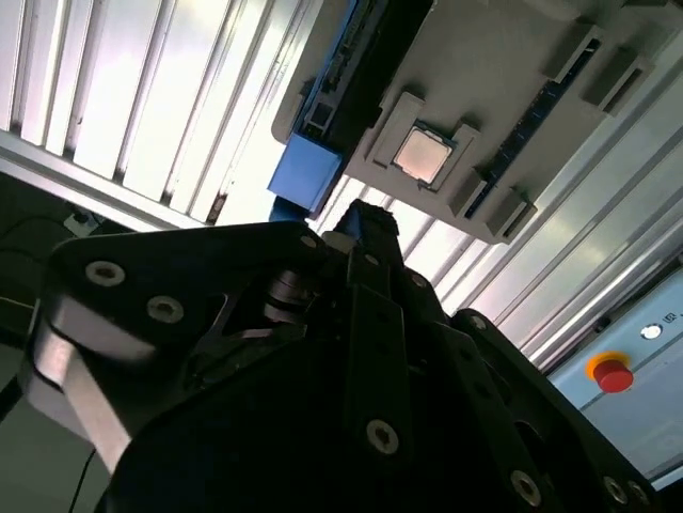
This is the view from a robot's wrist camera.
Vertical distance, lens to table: 31.8 centimetres
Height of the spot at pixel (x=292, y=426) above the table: 27.6 centimetres
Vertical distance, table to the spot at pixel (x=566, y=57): 2.7 centimetres
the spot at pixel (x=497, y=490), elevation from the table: 28.2 centimetres
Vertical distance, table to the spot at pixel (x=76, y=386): 27.1 centimetres
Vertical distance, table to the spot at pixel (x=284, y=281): 23.1 centimetres
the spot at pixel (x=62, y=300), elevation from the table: 26.6 centimetres
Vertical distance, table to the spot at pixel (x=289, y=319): 23.4 centimetres
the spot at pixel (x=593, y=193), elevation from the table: 0.0 centimetres
